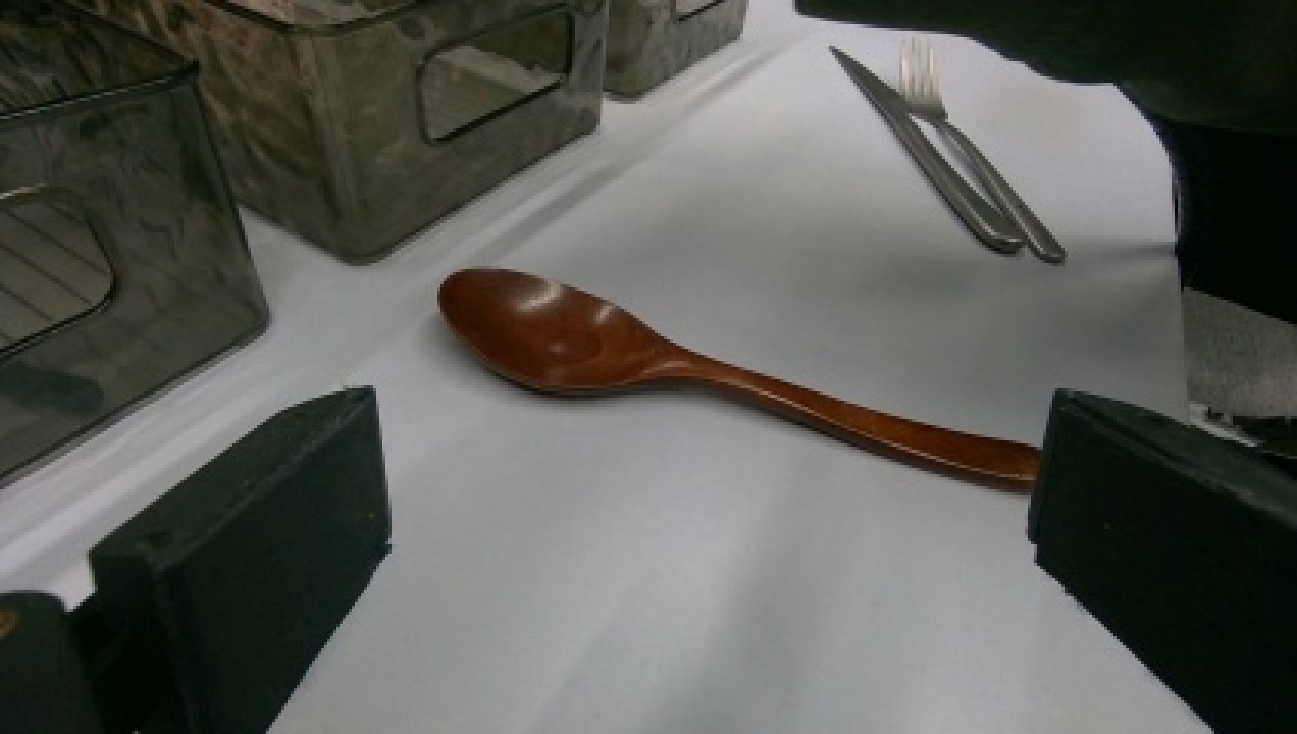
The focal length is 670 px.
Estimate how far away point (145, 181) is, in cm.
15.2
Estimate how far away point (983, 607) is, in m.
0.17
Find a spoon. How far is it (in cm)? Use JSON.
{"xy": [555, 337], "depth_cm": 19.5}
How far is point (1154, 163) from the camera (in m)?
0.37
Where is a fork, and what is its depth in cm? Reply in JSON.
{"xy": [922, 84], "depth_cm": 39.8}
